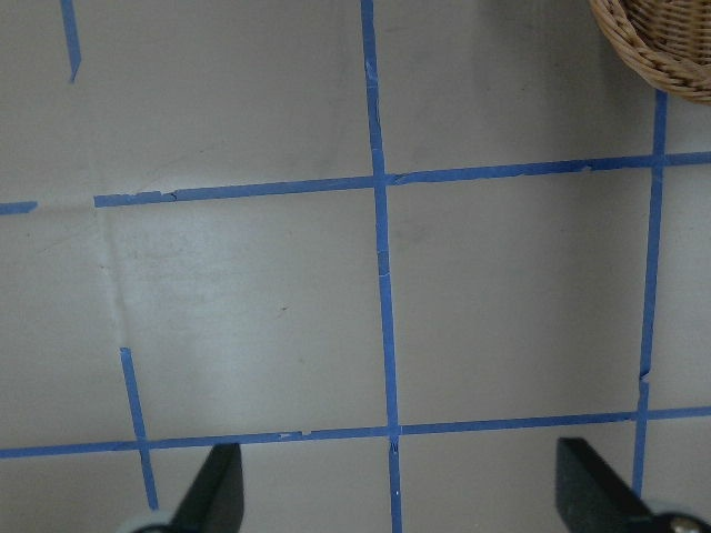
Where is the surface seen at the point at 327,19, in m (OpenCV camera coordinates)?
(-0.028, -0.195, 0.409)

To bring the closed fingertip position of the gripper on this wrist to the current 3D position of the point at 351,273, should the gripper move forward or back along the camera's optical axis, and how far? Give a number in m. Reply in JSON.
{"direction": "forward", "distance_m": 0.297}

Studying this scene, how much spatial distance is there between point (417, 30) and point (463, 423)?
1.155 ft

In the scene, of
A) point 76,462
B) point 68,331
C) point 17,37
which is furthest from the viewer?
point 76,462

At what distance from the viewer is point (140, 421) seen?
0.492 m

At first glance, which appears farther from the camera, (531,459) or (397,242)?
(531,459)

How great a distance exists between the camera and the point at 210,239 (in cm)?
45.1

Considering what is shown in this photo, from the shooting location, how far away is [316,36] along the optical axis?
412 mm

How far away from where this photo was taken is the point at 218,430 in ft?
1.618

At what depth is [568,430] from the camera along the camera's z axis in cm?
49.0

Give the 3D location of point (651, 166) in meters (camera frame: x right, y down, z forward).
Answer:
(0.245, -0.082, 0.433)

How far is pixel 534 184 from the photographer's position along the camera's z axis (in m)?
0.437

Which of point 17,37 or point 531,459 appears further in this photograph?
point 531,459

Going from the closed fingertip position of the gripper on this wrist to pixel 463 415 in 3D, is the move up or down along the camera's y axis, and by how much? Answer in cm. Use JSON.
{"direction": "down", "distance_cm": 8.5}

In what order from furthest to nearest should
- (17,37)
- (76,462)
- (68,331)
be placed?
(76,462), (68,331), (17,37)

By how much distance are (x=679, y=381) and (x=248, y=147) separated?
17.56 inches

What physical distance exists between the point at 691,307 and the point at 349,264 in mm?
310

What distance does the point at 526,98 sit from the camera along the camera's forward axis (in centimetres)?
42.2

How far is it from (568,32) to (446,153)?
134 millimetres

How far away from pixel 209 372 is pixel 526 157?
343 millimetres

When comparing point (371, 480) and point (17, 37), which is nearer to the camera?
point (17, 37)

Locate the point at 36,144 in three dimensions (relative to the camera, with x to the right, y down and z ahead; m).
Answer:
(-0.277, -0.100, 0.434)

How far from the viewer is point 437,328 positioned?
1.534 ft

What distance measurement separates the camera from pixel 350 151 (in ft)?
1.419

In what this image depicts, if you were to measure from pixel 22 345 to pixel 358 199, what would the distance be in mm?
341

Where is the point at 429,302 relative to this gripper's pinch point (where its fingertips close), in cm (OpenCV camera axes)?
(5.0, -2.4, 30.2)

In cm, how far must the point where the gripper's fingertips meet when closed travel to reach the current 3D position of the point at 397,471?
37.2
